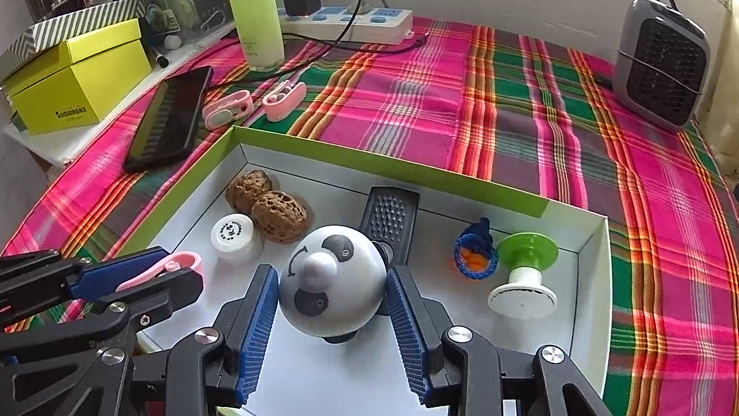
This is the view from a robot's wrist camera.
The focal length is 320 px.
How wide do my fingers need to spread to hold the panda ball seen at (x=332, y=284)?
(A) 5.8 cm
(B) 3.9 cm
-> B
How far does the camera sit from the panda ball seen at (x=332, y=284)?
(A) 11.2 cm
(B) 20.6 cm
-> A
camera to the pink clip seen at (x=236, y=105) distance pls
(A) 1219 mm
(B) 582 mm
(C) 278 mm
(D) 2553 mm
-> C
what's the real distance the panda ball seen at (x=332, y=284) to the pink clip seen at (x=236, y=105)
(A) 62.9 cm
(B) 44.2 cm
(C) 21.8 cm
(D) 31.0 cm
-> C
